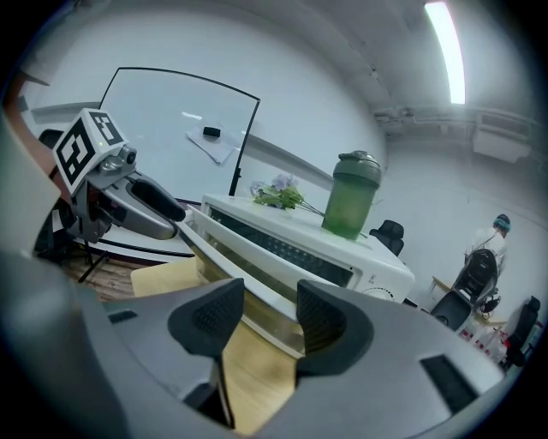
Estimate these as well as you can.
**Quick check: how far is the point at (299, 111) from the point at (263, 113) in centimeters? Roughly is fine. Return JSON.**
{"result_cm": 42}

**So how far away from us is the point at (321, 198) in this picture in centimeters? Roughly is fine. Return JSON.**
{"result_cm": 178}

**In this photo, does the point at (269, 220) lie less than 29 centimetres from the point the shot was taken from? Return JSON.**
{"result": true}

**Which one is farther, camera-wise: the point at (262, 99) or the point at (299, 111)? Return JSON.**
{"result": "point at (299, 111)"}

